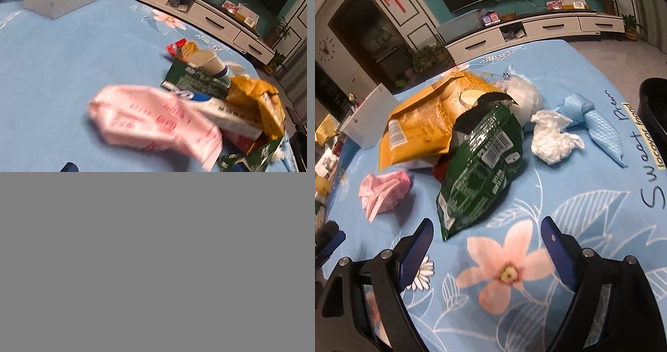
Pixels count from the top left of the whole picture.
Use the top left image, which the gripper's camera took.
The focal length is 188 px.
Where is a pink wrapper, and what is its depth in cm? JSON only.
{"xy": [159, 123], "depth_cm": 18.1}
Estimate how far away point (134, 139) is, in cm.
18.1
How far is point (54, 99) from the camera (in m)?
0.193
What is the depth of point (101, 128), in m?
0.174
